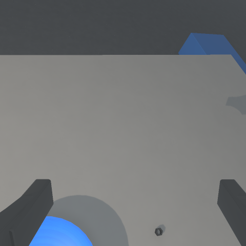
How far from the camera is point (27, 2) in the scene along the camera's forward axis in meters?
1.85

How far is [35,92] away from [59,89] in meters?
0.05

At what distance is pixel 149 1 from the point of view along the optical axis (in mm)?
2530

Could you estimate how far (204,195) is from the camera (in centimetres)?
46.3

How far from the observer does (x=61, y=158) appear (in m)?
0.42

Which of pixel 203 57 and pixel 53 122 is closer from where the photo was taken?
pixel 53 122

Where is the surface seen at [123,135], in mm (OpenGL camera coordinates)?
(2, -30, -484)

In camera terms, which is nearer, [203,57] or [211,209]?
[211,209]

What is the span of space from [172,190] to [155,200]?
5.0 cm

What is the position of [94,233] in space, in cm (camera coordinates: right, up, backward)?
(-4.9, -19.2, -36.6)

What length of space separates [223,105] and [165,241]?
456 millimetres

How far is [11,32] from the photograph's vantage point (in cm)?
162.7

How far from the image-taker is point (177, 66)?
0.68 m

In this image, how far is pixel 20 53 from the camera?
1.55 m

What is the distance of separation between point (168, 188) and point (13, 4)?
2.01m

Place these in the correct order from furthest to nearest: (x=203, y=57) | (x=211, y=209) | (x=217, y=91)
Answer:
(x=203, y=57) → (x=217, y=91) → (x=211, y=209)

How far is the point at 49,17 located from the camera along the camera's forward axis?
6.021ft
